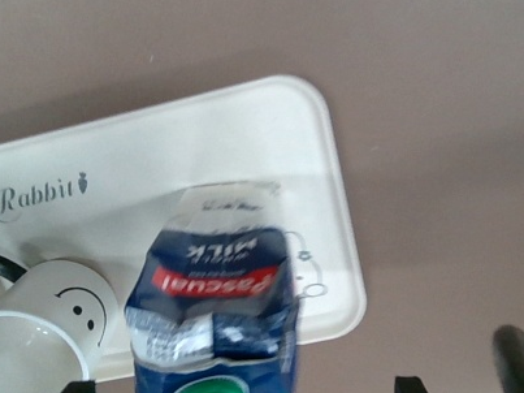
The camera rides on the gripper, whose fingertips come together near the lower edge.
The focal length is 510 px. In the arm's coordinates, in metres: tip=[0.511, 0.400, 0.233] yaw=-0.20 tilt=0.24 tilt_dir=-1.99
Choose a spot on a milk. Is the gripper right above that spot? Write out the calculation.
Milk: pixel (213, 324)
Where the gripper would land: (276, 177)
Error right in the image ≈ -0.020 m
Error up in the image ≈ -0.012 m
Image right, in the arm's axes = (cos(yaw), sin(yaw)) = (cos(-0.20), sin(-0.20)) = (0.980, -0.199)
Image up, in the arm's axes = (-sin(yaw), cos(yaw)) = (0.199, 0.980)
Move = error right * image right + error up * image up = -0.020 * (0.980, -0.199) + (-0.012) * (0.199, 0.980) = (-0.022, -0.008) m
Target = tip + move = (0.511, 0.400) + (-0.022, -0.008) = (0.489, 0.392) m
Distance to move = sqrt((-0.022)^2 + (-0.008)^2) = 0.023 m
Lined up (within 0.02 m)? 0.023 >= 0.02, so no
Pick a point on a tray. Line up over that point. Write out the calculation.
Tray: pixel (250, 135)
Where the gripper would land: (276, 177)
Error right in the image ≈ -0.019 m
Error up in the image ≈ 0.032 m
Image right, in the arm's axes = (cos(yaw), sin(yaw)) = (cos(-0.20), sin(-0.20)) = (0.980, -0.199)
Image up, in the arm's axes = (-sin(yaw), cos(yaw)) = (0.199, 0.980)
Move = error right * image right + error up * image up = -0.019 * (0.980, -0.199) + 0.032 * (0.199, 0.980) = (-0.012, 0.035) m
Target = tip + move = (0.511, 0.400) + (-0.012, 0.035) = (0.499, 0.435) m
Distance to move = sqrt((-0.012)^2 + 0.035^2) = 0.037 m
Lined up before the move (within 0.02 m)? 0.037 >= 0.02, so no
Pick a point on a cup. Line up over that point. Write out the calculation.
Cup: pixel (29, 337)
Where the gripper would land: (276, 177)
Error right in the image ≈ -0.193 m
Error up in the image ≈ -0.119 m
Image right, in the arm's axes = (cos(yaw), sin(yaw)) = (cos(-0.20), sin(-0.20)) = (0.980, -0.199)
Image up, in the arm's axes = (-sin(yaw), cos(yaw)) = (0.199, 0.980)
Move = error right * image right + error up * image up = -0.193 * (0.980, -0.199) + (-0.119) * (0.199, 0.980) = (-0.213, -0.078) m
Target = tip + move = (0.511, 0.400) + (-0.213, -0.078) = (0.298, 0.322) m
Distance to move = sqrt((-0.213)^2 + (-0.078)^2) = 0.227 m
Lined up before the move (within 0.02 m)? 0.227 >= 0.02, so no
